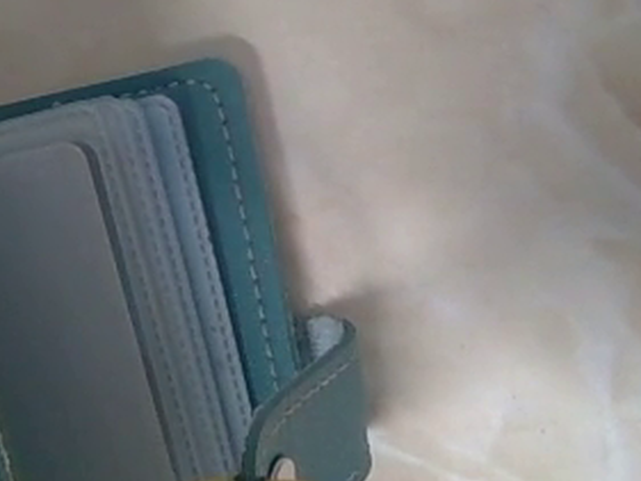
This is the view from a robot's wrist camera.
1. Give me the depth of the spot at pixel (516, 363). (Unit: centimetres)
Maybe 13.8 cm.
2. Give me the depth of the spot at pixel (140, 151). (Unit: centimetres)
Maybe 12.7 cm.
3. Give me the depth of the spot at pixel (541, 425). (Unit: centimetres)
Maybe 14.0 cm.
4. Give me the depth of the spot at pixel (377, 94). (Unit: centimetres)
Maybe 13.1 cm.
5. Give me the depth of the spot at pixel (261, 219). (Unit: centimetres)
Maybe 13.2 cm.
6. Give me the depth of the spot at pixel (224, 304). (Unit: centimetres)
Maybe 13.2 cm.
